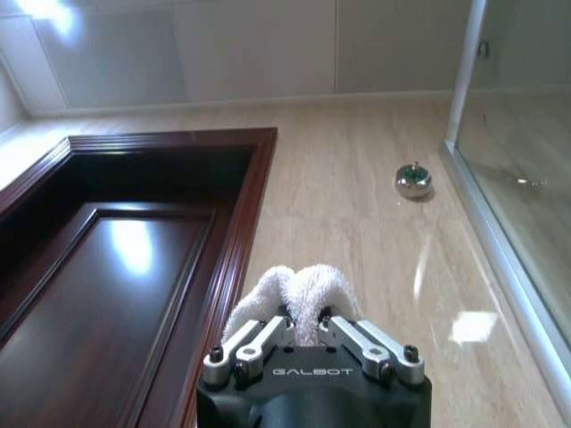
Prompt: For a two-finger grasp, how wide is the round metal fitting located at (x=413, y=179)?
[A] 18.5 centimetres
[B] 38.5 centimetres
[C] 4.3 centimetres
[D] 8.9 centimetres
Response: [D]

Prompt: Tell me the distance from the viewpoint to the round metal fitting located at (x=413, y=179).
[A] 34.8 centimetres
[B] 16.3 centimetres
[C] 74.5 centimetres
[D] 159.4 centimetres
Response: [C]

